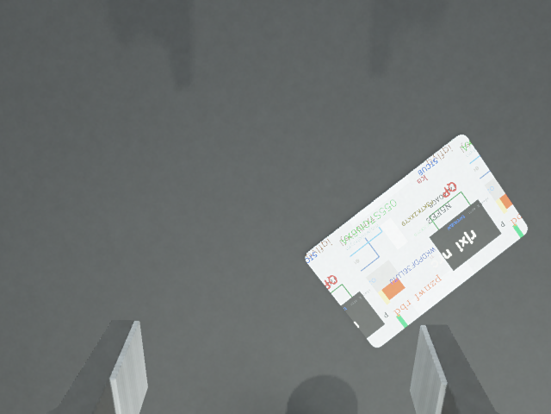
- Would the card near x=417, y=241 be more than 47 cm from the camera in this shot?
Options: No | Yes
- No
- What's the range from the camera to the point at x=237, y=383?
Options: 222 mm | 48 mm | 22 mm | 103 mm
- 222 mm
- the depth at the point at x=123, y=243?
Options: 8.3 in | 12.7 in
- 8.3 in
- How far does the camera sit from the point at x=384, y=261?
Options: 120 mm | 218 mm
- 218 mm
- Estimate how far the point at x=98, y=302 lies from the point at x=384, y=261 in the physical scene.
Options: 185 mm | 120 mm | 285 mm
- 120 mm
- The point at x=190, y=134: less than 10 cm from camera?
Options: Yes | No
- No
